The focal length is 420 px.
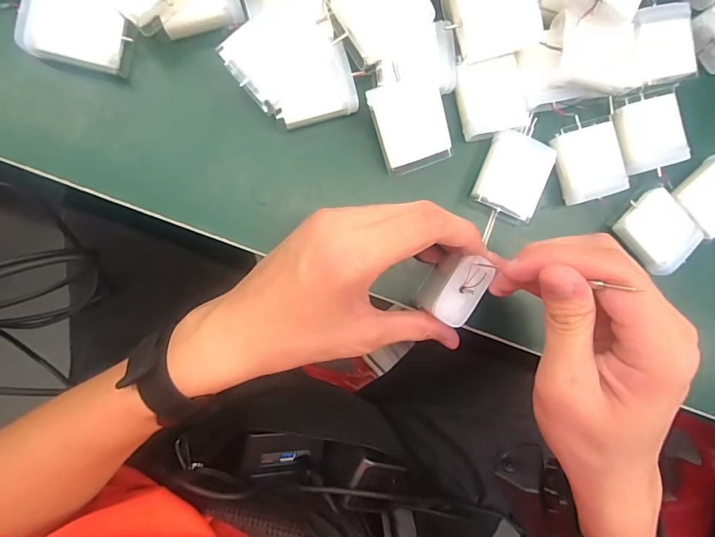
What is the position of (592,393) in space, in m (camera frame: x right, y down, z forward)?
(0.106, 0.056, 0.187)

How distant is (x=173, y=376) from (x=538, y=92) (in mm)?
281

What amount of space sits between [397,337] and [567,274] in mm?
104

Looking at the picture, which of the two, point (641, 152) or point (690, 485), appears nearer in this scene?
point (641, 152)

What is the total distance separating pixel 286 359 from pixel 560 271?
5.63 inches

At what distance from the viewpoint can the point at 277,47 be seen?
0.24m

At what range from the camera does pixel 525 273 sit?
0.19 m

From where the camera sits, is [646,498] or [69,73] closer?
[646,498]

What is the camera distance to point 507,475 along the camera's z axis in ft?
0.88

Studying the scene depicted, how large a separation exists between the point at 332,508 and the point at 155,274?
0.25 metres

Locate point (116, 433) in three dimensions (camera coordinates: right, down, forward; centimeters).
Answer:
(-14.0, 9.5, 24.8)

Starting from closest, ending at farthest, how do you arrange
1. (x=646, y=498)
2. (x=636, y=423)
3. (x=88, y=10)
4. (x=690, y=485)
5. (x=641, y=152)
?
(x=636, y=423), (x=646, y=498), (x=88, y=10), (x=641, y=152), (x=690, y=485)

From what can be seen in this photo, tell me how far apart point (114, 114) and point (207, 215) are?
7.9 centimetres

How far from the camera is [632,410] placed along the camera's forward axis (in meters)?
0.18

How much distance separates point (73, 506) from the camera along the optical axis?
28.1 centimetres

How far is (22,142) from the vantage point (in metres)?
0.25

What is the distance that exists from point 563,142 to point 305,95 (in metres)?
0.17

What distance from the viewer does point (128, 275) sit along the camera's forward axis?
1.251ft

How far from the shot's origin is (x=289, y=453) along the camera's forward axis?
37.3 cm

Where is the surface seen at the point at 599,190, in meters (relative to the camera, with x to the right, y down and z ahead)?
(0.161, -0.052, 0.277)

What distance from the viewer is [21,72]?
0.817ft

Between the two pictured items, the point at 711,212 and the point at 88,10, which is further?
the point at 711,212

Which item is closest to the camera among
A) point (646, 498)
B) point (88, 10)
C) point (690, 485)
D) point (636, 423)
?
point (636, 423)
